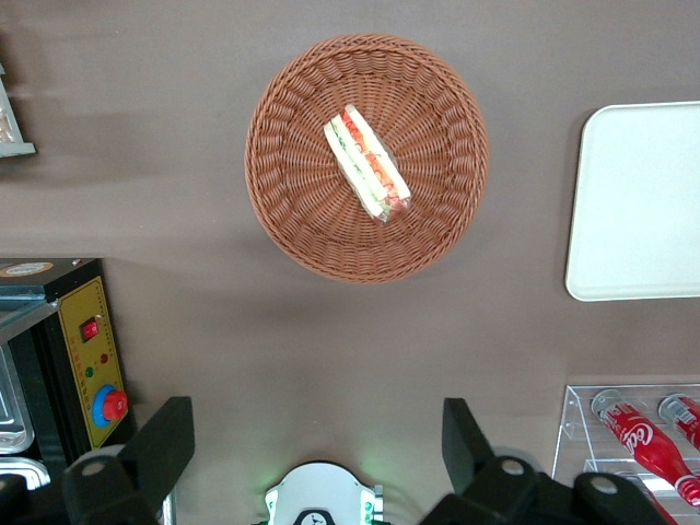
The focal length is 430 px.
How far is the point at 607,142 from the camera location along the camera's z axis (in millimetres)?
549

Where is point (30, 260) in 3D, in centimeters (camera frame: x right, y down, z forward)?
(-45.2, -1.0, 59.0)

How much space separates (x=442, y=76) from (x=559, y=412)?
0.55m

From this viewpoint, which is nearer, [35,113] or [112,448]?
[35,113]

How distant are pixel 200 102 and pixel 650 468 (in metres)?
0.76

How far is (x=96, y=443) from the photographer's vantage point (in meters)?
0.58

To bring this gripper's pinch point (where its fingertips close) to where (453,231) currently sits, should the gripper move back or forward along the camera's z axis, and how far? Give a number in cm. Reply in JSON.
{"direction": "forward", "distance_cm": 37.2}

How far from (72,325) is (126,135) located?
256 mm

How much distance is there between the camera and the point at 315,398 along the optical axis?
0.68 meters

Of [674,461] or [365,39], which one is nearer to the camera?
[365,39]

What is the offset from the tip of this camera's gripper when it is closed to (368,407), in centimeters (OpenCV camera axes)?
(3.6, 17.1, 51.8)

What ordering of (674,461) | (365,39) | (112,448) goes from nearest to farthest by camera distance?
(365,39)
(674,461)
(112,448)

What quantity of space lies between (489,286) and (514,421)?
24.4 centimetres

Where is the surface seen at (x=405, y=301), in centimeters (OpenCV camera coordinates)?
(7.7, 4.9, 62.4)

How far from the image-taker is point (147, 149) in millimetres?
560

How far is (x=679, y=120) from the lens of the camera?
21.23 inches

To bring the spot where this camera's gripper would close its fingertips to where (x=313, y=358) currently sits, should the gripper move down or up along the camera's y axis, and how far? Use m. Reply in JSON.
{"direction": "down", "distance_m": 0.086}

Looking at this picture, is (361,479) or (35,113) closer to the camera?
(35,113)

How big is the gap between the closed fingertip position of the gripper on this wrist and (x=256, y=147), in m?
0.41

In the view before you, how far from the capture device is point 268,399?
26.74 inches

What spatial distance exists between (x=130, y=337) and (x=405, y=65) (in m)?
0.55

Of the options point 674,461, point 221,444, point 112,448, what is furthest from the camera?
point 221,444

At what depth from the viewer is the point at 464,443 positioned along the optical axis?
0.383 feet

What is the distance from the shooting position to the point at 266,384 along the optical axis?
670 mm

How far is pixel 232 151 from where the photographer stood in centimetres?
56.0

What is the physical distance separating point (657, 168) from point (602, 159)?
7.7 centimetres

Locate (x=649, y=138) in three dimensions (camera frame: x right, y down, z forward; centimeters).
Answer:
(38.4, -16.8, 54.6)
